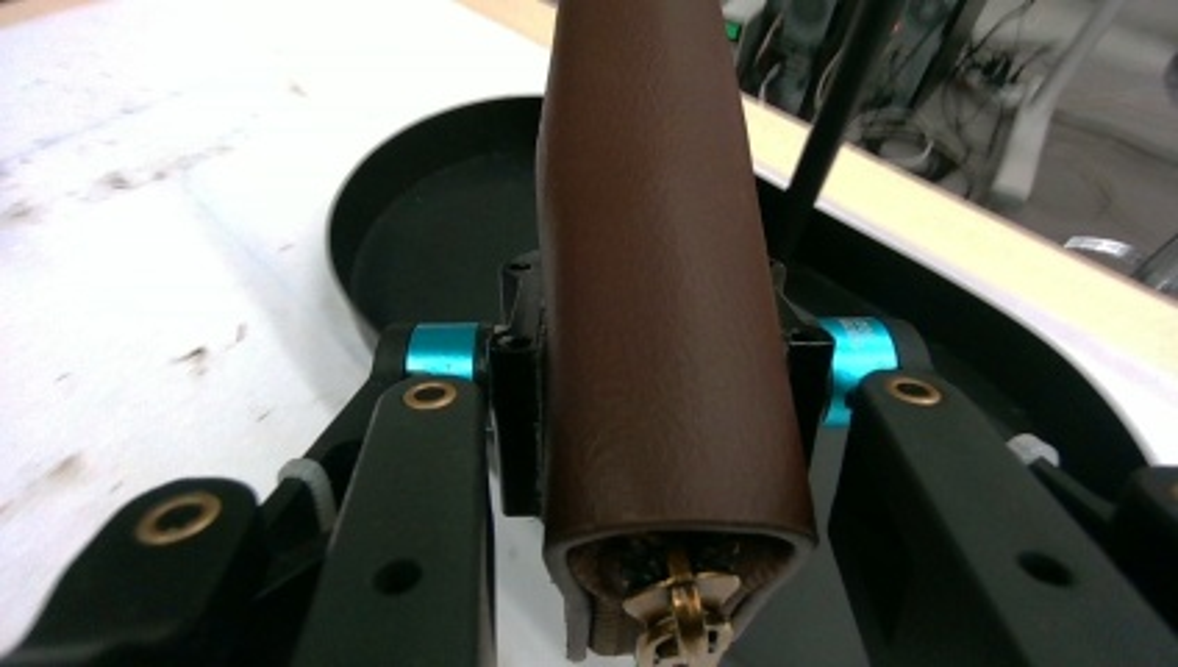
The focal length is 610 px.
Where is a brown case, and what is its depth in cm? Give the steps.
Pixel: (654, 276)
Endpoints: (545, 335), (781, 331)
Apparent size = sqrt((781 - 545)^2 + (335 - 331)^2) = 236 px
Real size: about 3.3 cm
Distance = focal length * real size / apparent size = 610 * 3.3 / 236 = 8.5 cm
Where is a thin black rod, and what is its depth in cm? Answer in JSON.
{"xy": [829, 132], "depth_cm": 19.7}
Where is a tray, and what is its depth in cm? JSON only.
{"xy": [418, 223], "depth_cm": 26.3}
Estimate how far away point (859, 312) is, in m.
0.237
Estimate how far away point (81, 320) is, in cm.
22.6
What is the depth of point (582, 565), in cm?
7.9
